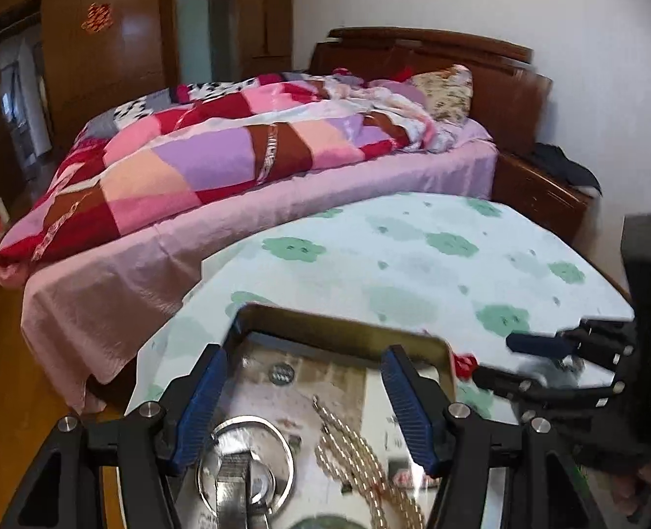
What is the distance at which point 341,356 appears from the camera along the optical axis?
221mm

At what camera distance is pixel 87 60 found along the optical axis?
1.591m

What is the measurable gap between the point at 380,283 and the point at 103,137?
56.31 inches

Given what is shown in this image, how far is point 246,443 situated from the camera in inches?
6.30

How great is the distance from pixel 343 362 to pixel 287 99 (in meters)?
1.092

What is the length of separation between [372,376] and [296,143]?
0.748 m

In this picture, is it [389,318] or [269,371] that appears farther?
[389,318]

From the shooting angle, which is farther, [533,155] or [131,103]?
[131,103]

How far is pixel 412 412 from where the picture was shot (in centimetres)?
8.4

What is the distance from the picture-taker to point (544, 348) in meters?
0.171

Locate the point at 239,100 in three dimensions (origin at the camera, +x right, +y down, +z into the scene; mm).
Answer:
(-296, -588, 931)

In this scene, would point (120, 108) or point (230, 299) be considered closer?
point (230, 299)

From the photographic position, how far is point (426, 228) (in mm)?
365

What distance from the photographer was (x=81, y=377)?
22.73 inches

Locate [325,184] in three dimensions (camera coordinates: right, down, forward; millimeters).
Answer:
(3, -222, 823)

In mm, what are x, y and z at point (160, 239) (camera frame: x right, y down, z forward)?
(-365, -57, 597)

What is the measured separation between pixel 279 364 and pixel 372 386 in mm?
69

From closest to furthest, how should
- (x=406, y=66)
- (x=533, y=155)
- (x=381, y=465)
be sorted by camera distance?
1. (x=381, y=465)
2. (x=533, y=155)
3. (x=406, y=66)

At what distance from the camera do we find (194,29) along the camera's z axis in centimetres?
256.2

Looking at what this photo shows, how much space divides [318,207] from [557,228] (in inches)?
44.88

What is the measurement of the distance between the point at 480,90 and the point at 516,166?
18.90 inches

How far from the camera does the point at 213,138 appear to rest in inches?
27.90

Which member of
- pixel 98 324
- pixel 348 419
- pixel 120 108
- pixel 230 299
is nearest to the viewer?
pixel 348 419
